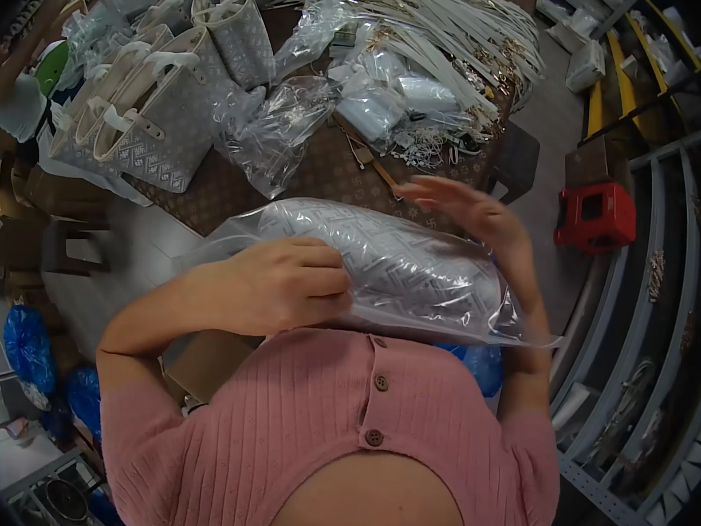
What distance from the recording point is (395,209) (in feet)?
1.898

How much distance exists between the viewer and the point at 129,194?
1.119 metres

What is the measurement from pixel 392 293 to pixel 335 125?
0.485 metres

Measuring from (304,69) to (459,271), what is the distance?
26.28 inches

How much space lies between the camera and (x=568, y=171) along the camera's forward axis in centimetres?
121.5

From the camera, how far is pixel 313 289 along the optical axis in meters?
0.175

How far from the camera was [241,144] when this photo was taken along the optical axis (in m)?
0.559

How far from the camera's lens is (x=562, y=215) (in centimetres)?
126.9

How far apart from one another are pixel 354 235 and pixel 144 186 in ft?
2.187

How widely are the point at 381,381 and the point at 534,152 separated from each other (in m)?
1.130

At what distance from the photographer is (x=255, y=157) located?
54.0 centimetres

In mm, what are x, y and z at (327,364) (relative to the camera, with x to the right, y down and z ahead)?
(-17, 77, 197)

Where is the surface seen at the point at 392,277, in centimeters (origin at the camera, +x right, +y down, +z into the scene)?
(3.9, 1.3, 25.5)

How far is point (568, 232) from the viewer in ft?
3.962

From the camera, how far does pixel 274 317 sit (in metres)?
0.167

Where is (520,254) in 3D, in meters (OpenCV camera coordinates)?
(0.204, -0.010, 0.281)

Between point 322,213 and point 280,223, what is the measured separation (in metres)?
0.047

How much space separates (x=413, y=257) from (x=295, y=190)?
0.392 meters
